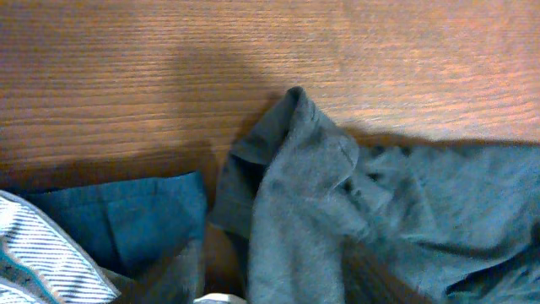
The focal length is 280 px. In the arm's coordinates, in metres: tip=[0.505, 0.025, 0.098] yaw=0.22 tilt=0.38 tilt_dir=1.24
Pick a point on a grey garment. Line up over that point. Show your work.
Grey garment: at (437, 206)
Spot straight below the gripper: (242, 189)
Error right in the picture: about 0.157 m
Error up in the picture: about -0.024 m
Picture right, in the arm's axes = (cos(yaw), sin(yaw)) = (cos(0.22), sin(0.22)) = (0.976, 0.218)
Picture up, in the arm's axes = (-sin(yaw), cos(yaw)) = (-0.218, 0.976)
Move = error right * picture right + error up * picture up = 0.157 * (0.976, 0.218) + (-0.024) * (-0.218, 0.976) = (0.158, 0.011) m
Target = tip + move = (0.505, 0.025) + (0.158, 0.011) = (0.663, 0.036) m
Distance to move = sqrt(0.158^2 + 0.011^2) = 0.158 m
Lined up already (within 0.02 m)? 0.158 >= 0.02, so no
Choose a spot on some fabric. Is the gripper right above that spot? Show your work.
Fabric: at (49, 273)
Spot straight below the gripper: (242, 189)
Error right in the picture: about -0.094 m
Error up in the picture: about -0.028 m
Picture right, in the arm's axes = (cos(yaw), sin(yaw)) = (cos(0.22), sin(0.22)) = (0.976, 0.218)
Picture up, in the arm's axes = (-sin(yaw), cos(yaw)) = (-0.218, 0.976)
Move = error right * picture right + error up * picture up = -0.094 * (0.976, 0.218) + (-0.028) * (-0.218, 0.976) = (-0.086, -0.048) m
Target = tip + move = (0.505, 0.025) + (-0.086, -0.048) = (0.419, -0.023) m
Distance to move = sqrt((-0.086)^2 + (-0.048)^2) = 0.098 m
Lined up (within 0.02 m)? 0.098 >= 0.02, so no
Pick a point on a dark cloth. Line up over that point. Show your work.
Dark cloth: at (132, 219)
Spot straight below the gripper: (242, 189)
Error right in the picture: about -0.067 m
Error up in the picture: about -0.018 m
Picture right, in the arm's axes = (cos(yaw), sin(yaw)) = (cos(0.22), sin(0.22)) = (0.976, 0.218)
Picture up, in the arm's axes = (-sin(yaw), cos(yaw)) = (-0.218, 0.976)
Move = error right * picture right + error up * picture up = -0.067 * (0.976, 0.218) + (-0.018) * (-0.218, 0.976) = (-0.061, -0.032) m
Target = tip + move = (0.505, 0.025) + (-0.061, -0.032) = (0.444, -0.007) m
Distance to move = sqrt((-0.061)^2 + (-0.032)^2) = 0.069 m
Lined up already (within 0.02 m)? 0.069 >= 0.02, so no
